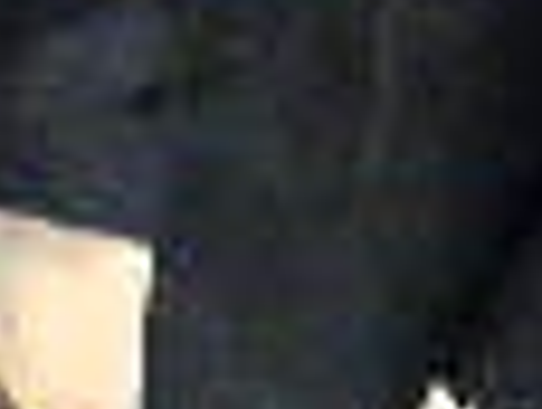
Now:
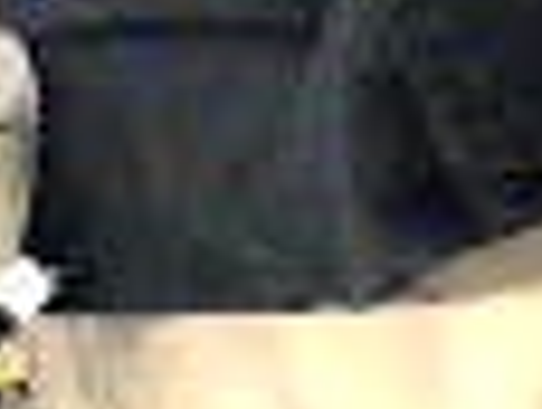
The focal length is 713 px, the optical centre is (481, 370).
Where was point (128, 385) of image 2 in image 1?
[53, 301]
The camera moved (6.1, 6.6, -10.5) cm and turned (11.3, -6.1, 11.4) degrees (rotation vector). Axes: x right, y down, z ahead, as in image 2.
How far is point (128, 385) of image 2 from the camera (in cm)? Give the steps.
In image 1: (53, 301)
Lens distortion: too large to triangulate
Depth ≈ 47.7 cm
